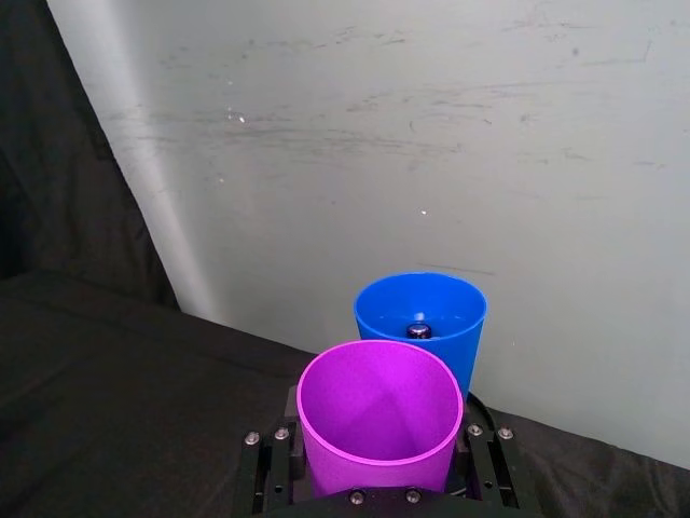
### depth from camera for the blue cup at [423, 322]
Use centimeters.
24.7 centimetres

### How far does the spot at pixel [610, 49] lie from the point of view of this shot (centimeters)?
43.8 centimetres

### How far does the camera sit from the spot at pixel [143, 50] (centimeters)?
74.9 centimetres

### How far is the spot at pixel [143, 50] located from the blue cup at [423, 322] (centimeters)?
76.2 centimetres

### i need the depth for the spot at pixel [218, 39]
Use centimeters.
66.6 centimetres

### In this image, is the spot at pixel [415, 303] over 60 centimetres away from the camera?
nope

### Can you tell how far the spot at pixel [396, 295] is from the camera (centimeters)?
24.6 centimetres

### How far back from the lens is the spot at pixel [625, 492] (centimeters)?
28.7 centimetres

